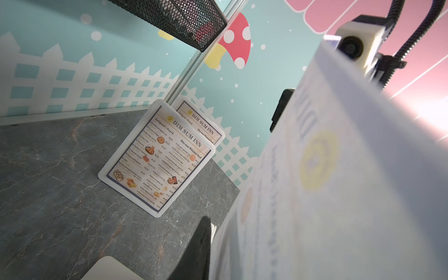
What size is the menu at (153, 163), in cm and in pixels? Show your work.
True span ≈ 20.8 cm
Endpoints: (129, 193), (187, 123)
Span in pixels = √((187 − 129)² + (193 − 123)²) = 91 px
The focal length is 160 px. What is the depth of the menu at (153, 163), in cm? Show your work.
Distance = focal length × true span ÷ span in pixels = 160 × 20.8 ÷ 91 = 36.6 cm
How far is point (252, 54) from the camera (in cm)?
64.9
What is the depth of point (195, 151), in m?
0.363
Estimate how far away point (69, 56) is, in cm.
33.7
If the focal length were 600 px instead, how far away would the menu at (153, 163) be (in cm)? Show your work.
Distance = focal length × true span ÷ span in pixels = 600 × 20.8 ÷ 91 = 137.1 cm
